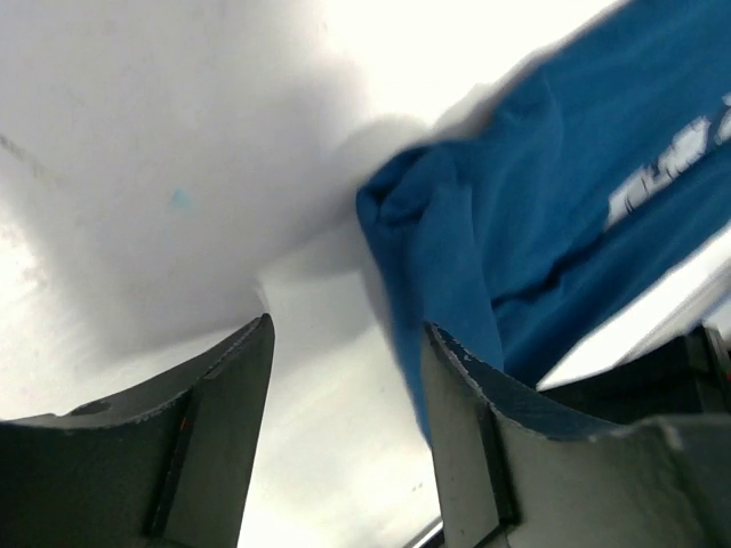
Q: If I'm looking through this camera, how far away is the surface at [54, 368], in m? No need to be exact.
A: ~0.13 m
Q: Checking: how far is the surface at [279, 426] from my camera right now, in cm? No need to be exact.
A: ~20 cm
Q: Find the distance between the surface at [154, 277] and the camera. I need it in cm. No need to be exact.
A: ~13 cm
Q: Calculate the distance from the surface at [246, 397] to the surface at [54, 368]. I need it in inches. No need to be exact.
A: ~2 in
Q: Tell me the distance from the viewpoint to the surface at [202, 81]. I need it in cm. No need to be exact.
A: ~11 cm
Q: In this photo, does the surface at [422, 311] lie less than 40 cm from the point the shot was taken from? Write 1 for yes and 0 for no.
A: 1
